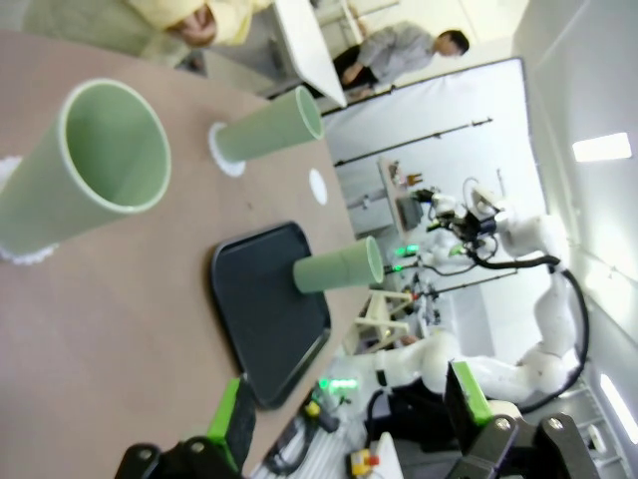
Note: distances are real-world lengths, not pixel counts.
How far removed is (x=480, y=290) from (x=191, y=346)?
2551 millimetres

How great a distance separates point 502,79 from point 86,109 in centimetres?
294.4

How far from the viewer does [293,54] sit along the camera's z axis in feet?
3.696

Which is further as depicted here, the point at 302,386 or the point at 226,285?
the point at 302,386

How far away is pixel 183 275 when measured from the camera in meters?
0.431

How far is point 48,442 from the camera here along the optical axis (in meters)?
0.208

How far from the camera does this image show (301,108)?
502 millimetres

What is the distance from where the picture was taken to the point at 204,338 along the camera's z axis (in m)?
0.437

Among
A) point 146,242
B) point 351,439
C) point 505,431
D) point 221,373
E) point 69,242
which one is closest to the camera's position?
point 505,431

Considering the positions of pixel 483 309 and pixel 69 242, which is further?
pixel 483 309

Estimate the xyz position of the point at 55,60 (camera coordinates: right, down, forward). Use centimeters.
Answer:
(-29.2, -20.5, 28.6)

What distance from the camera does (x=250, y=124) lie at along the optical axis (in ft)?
1.757

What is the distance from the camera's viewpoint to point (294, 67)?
44.82 inches

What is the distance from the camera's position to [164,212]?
425 mm

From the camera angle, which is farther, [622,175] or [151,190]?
[622,175]

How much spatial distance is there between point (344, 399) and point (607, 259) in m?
3.136

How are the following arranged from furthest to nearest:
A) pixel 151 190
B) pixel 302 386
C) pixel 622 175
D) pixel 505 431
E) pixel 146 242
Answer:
1. pixel 622 175
2. pixel 302 386
3. pixel 146 242
4. pixel 151 190
5. pixel 505 431

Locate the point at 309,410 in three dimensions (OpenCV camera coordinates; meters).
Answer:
(-0.026, 0.418, 0.859)

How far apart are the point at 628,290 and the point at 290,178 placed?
3.196 meters

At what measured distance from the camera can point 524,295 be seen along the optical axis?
256.6cm

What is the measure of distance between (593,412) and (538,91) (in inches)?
136.16

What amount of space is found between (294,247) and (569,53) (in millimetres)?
2997

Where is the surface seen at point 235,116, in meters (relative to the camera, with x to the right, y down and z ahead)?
(-0.158, -0.243, 0.643)
